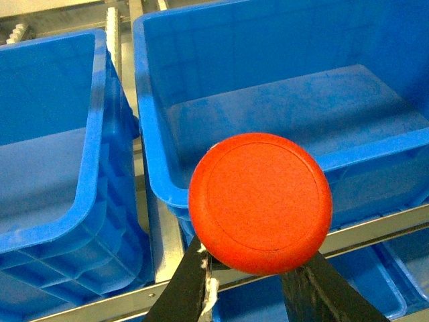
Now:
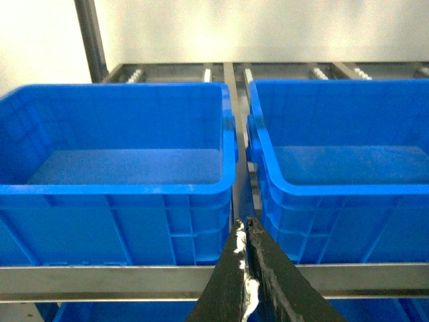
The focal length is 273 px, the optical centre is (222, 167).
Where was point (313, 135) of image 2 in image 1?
[240, 75]
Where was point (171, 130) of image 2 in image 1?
[55, 108]
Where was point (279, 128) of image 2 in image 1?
[196, 75]
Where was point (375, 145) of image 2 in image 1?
[315, 73]
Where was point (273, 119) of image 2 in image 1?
[183, 65]
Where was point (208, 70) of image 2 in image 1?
[111, 9]
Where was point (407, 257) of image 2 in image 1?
[361, 217]
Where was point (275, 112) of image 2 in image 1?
[184, 56]
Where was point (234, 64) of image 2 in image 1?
out of view
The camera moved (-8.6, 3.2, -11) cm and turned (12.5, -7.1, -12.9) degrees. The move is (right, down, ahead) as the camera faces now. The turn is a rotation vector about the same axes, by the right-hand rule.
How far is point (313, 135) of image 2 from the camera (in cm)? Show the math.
Same point in image 1: (240, 75)
Lens distortion: small
Corrected for the turn = (240, 75) rotated by (-12.5, 7.1, 12.9) degrees = (286, 146)
Parallax in x = 286 − 313 = -27 px
Pixels from centre = 286 − 222 = 64 px
Depth = (focal length × move right − pixels from centre × move ahead) / parallax = (273 × (-8.6) − 64 × (-11)) / (-27) = (-2347.8 − (-704)) / (-27) = -1643.8 / (-27) = 60.9 cm
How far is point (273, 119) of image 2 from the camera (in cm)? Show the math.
Same point in image 1: (183, 65)
Lens distortion: small
Corrected for the turn = (183, 65) rotated by (-12.5, 7.1, 12.9) degrees = (234, 127)
Parallax in x = 234 − 273 = -39 px
Pixels from centre = 234 − 222 = 12 px
Depth = (focal length × move right − pixels from centre × move ahead) / parallax = (273 × (-8.6) − 12 × (-11)) / (-39) = (-2347.8 − (-132)) / (-39) = -2215.8 / (-39) = 56.8 cm
